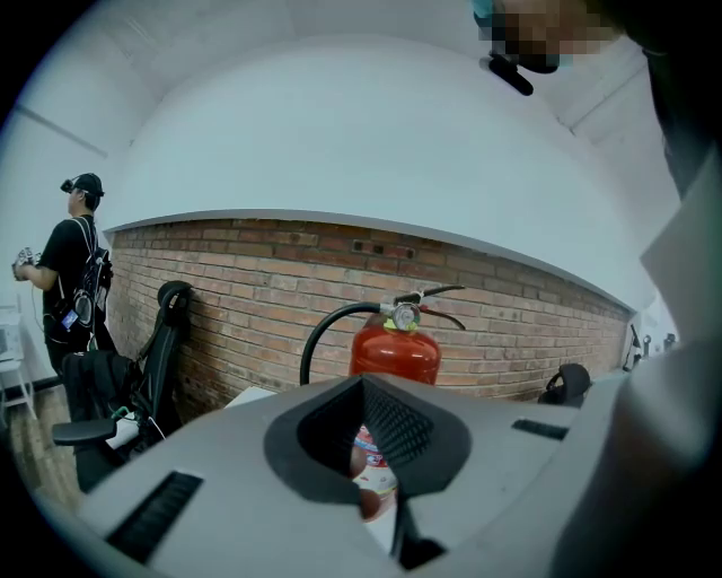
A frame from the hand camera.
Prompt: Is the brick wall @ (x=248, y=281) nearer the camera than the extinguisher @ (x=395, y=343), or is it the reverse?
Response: extinguisher

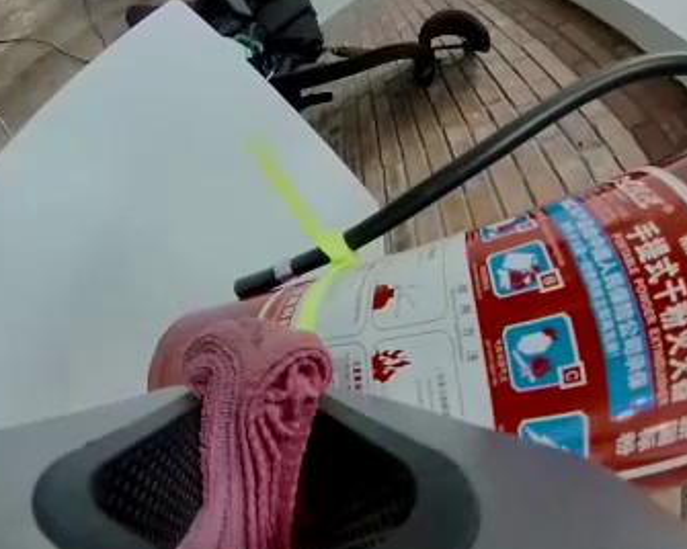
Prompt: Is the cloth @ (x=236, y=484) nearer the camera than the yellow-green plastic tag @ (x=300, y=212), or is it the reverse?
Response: cloth

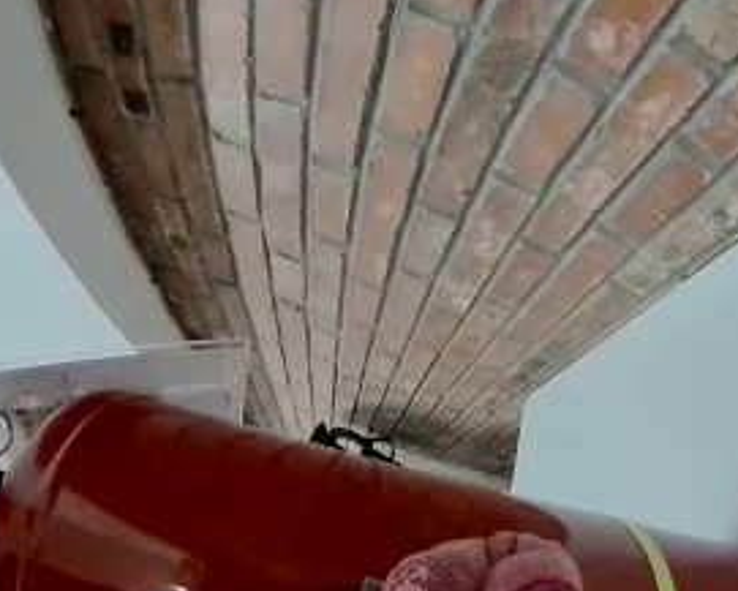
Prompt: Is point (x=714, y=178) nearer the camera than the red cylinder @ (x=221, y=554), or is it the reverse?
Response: red cylinder @ (x=221, y=554)

